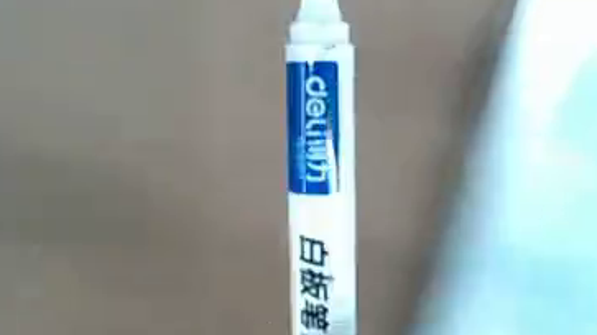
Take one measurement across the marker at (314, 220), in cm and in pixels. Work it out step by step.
Physical span ~ 1.4 cm
Opposite edges: (288, 221), (354, 220)
Apparent span = sqrt((354 - 288)**2 + (221 - 220)**2) = 66 px
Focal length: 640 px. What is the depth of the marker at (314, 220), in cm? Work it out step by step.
Distance from the camera = focal length * physical span / apparent span = 640 * 1.4 / 66 = 13.6 cm
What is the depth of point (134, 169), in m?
0.254
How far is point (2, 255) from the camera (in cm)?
25.9
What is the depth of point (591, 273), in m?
0.285
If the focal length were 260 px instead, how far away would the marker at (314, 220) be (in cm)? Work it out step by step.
Distance from the camera = focal length * physical span / apparent span = 260 * 1.4 / 66 = 5.5 cm
